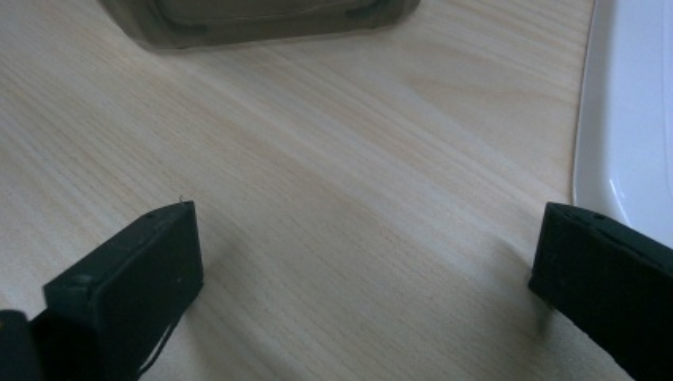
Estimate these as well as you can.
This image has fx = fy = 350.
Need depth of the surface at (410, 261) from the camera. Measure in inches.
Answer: Close to 3.9 in.
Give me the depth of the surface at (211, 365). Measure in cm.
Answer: Somewhere near 8.6 cm.
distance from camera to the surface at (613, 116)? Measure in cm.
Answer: I'd estimate 11.5 cm.
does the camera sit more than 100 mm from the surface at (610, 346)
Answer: no
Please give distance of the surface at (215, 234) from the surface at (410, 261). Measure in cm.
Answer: Roughly 5.7 cm.
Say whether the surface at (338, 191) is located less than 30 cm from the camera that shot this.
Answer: yes
